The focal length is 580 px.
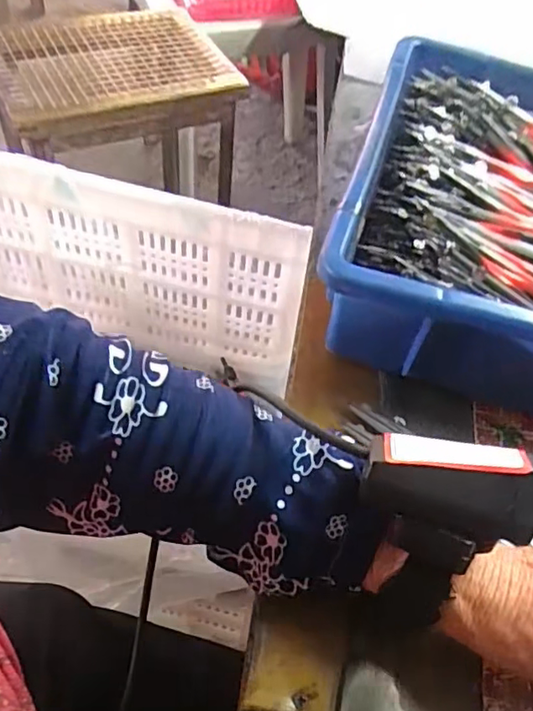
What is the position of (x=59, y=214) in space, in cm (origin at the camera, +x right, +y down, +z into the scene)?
(-23.2, -14.4, 71.7)

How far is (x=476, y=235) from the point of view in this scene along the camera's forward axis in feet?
1.215

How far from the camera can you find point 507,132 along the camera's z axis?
1.462 feet

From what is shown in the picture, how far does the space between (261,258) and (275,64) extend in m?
1.305

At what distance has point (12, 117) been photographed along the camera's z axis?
2.805 ft

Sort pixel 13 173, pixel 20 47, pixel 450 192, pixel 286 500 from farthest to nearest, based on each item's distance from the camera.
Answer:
pixel 20 47 > pixel 13 173 > pixel 450 192 > pixel 286 500

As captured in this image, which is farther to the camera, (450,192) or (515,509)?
(450,192)

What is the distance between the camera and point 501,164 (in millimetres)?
420

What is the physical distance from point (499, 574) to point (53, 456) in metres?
0.206

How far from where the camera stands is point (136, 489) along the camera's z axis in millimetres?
254

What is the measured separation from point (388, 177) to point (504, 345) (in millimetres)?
141

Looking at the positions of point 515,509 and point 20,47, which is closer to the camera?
point 515,509

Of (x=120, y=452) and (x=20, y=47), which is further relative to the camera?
(x=20, y=47)

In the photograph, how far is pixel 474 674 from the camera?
256 mm

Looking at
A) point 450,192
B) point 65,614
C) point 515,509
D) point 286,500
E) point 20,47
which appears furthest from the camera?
point 20,47

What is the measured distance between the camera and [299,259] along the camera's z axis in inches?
27.16

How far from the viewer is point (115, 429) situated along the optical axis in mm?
248

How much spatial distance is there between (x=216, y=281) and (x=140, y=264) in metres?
0.091

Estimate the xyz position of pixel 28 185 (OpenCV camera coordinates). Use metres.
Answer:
(-0.256, -0.168, 0.697)

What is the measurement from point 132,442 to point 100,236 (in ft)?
1.713

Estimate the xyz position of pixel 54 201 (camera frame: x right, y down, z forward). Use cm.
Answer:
(-23.1, -15.5, 70.4)

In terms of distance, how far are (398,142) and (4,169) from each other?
44.9 cm

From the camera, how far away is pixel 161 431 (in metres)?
0.252
